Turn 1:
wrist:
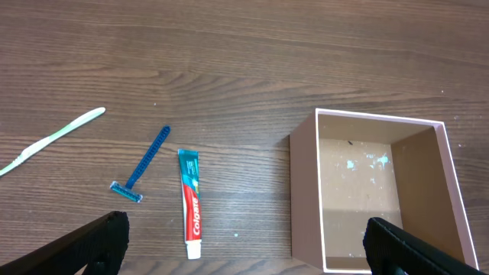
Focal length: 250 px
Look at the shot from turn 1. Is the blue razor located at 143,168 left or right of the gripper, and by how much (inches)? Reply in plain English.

I'd say 5.6 inches left.

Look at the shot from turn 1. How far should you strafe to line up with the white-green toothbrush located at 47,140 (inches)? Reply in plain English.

10.8 inches left or so.

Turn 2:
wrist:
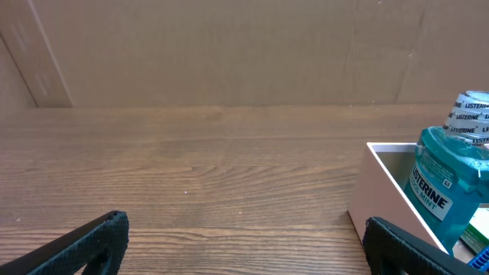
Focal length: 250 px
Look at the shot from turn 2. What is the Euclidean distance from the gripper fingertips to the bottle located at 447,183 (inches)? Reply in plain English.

7.8 inches.

